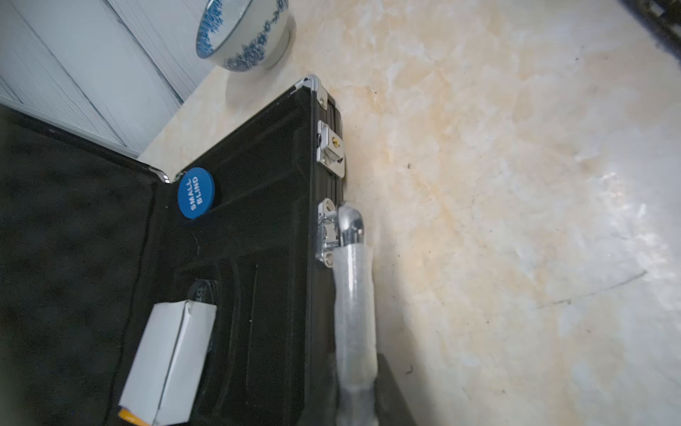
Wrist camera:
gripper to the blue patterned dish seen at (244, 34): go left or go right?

left

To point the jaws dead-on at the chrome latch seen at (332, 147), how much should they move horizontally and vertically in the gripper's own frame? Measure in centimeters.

0.9 centimetres left, 6.4 centimetres up

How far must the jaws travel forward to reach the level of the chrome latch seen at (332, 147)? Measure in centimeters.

7.9 centimetres

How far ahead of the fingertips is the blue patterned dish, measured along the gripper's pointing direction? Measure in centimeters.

20.8 centimetres

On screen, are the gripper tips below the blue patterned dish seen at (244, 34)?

yes

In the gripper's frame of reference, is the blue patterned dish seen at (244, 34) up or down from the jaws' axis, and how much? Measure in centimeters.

13.6 centimetres up

